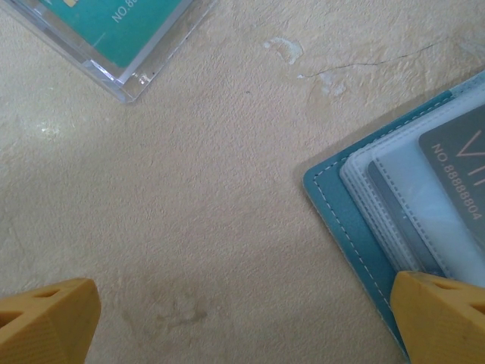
If I nudge the black card at <453, 147> away from the teal-green card at <117, 26>, which way does it travel in the photo, right or left?
A: right B: left
Answer: A
Would a gripper starting at the left edge of the image have less or more risk of hitting the teal-green card at <117, 26> than one at the right edge?
A: less B: more
Answer: B
If the robot was trying to centre the black card at <453, 147>, did its aim overshoot to the left?
A: no B: yes
Answer: B
